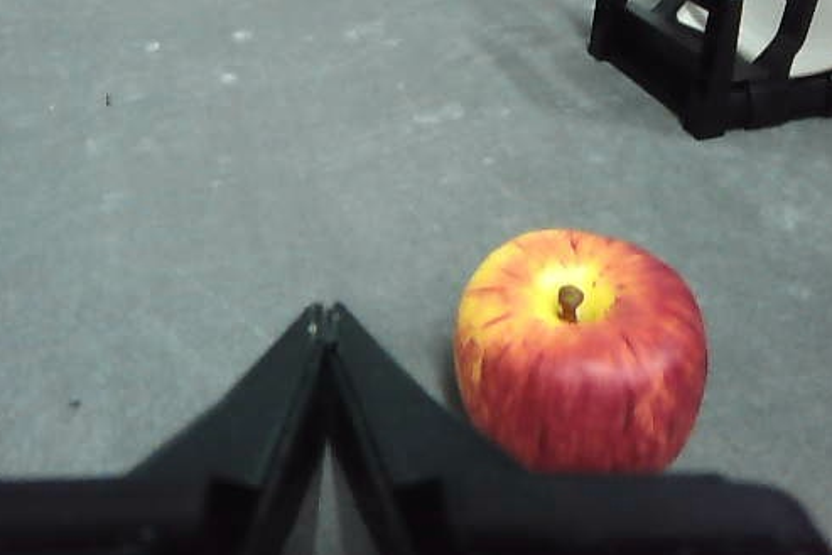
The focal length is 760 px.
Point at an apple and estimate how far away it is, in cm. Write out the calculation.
Location: (581, 351)
Edges: (454, 350), (707, 350)
Apparent size = 707 - 454 = 253 px
Physical size ≈ 6.9 cm
Depth = focal length * physical size / apparent size = 760 * 6.9 / 253 = 20.7 cm
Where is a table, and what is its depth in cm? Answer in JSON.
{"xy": [112, 208], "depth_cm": 37.3}
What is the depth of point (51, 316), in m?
0.312
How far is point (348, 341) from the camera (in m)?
0.114
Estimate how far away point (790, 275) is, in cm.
31.1
